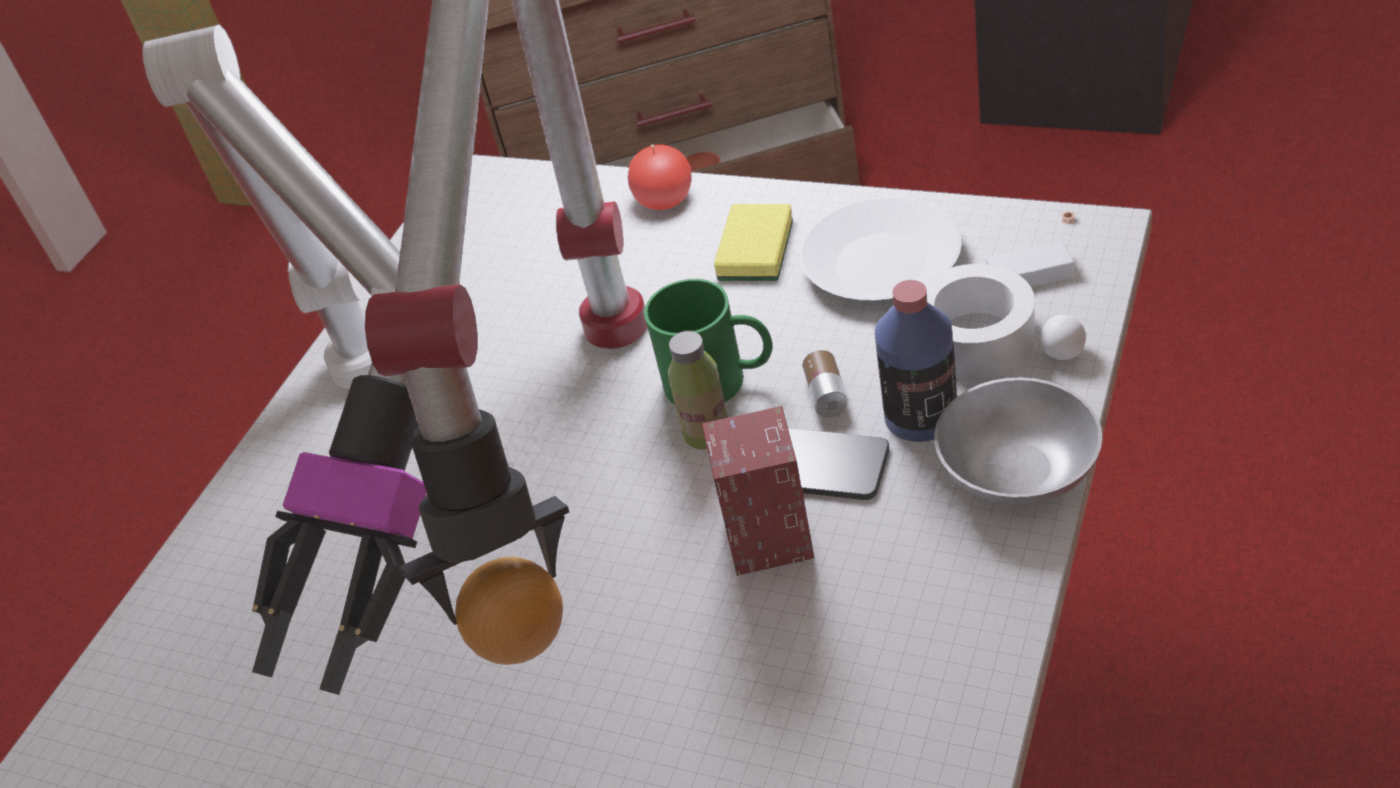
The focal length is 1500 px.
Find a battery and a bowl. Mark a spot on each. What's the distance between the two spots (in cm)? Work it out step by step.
Battery: at (825, 383), depth ≈ 141.7 cm
Bowl: at (1018, 441), depth ≈ 136.3 cm
Difference across the image ≈ 17.9 cm
Depth difference = 141.7 - 136.3 = 5.4 cm
Total distance = √(difference across the image² + depth difference²) = √(17.9² + 5.4²) = 18.7 cm
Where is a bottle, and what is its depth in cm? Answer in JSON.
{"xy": [694, 387], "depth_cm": 137.2}
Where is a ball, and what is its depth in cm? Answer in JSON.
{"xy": [1063, 337], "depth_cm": 140.3}
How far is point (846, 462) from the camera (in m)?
1.37
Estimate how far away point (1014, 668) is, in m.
1.20
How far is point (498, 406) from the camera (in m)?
1.52
